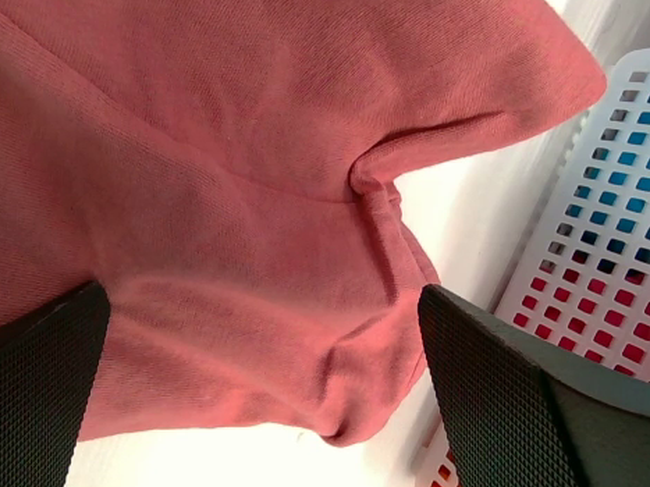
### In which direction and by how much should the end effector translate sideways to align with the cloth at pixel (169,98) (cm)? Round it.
Left by 2 cm.

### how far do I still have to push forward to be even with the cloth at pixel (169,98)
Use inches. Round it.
1 in.

